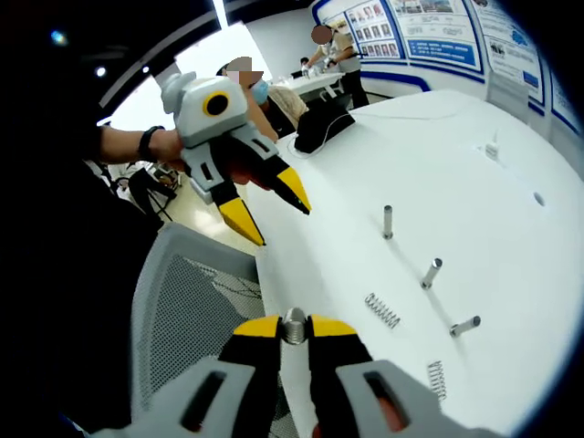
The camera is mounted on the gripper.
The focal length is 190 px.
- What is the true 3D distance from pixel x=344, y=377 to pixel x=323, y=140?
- 54.9 cm
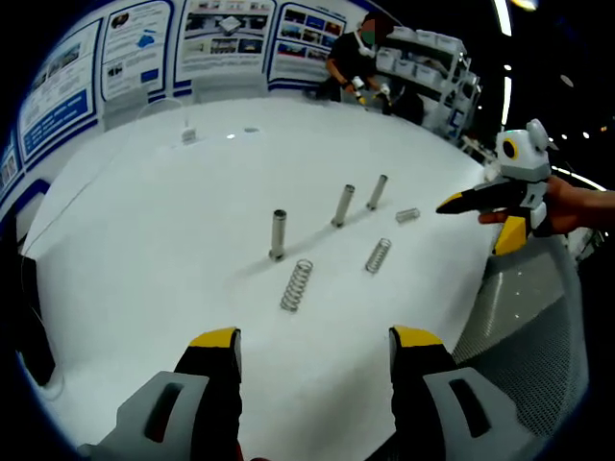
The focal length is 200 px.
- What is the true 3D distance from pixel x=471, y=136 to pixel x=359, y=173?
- 604.0 cm
